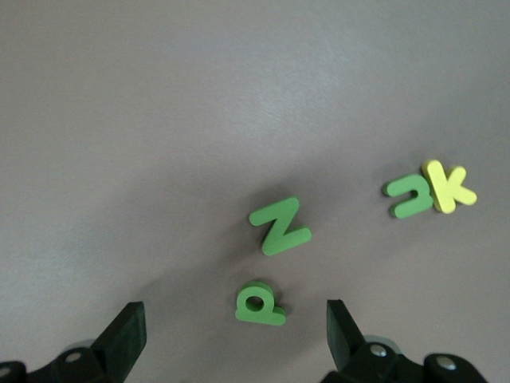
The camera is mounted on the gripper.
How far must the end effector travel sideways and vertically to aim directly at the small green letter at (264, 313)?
0.6 in right and 0.8 in down, roughly.
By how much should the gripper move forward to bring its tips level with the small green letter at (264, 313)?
Around 1.1 in to go.
